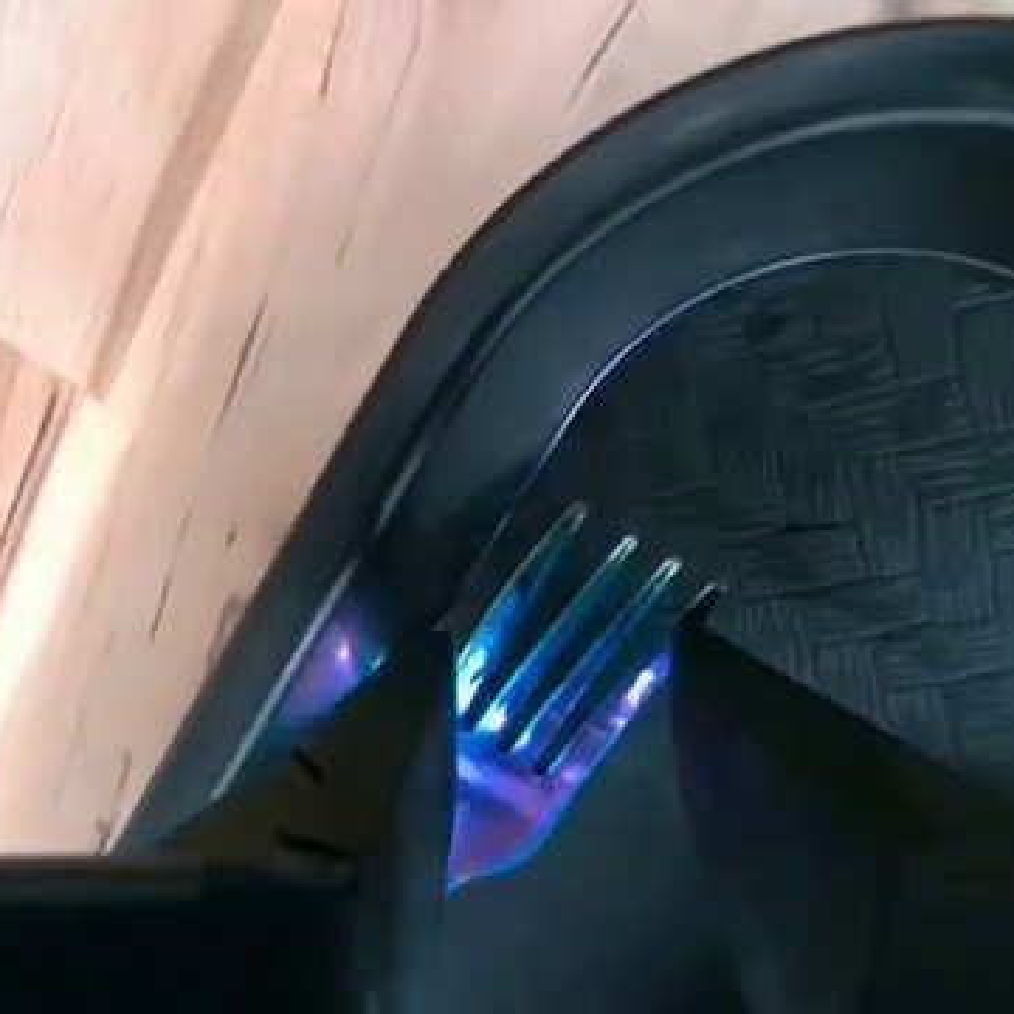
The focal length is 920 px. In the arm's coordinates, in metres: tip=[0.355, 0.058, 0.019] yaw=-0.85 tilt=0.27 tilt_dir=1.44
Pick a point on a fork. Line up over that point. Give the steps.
Fork: pixel (539, 677)
Going straight down, the gripper lands at: (589, 618)
Error right in the picture ≈ -0.007 m
Error up in the picture ≈ -0.009 m
Picture right, in the arm's axes = (cos(yaw), sin(yaw)) = (cos(-0.85), sin(-0.85)) = (0.660, -0.751)
Picture up, in the arm's axes = (-sin(yaw), cos(yaw)) = (0.751, 0.660)
Move = error right × picture right + error up × picture up = -0.007 × (0.660, -0.751) + (-0.009) × (0.751, 0.660) = (-0.011, -0.001) m
New position = tip + move = (0.355, 0.058) + (-0.011, -0.001) = (0.344, 0.057) m
Distance to move = √((-0.011)² + (-0.001)²) = 0.011 m
Already lined up (within 0.02 m)? 0.011 < 0.02, so yes
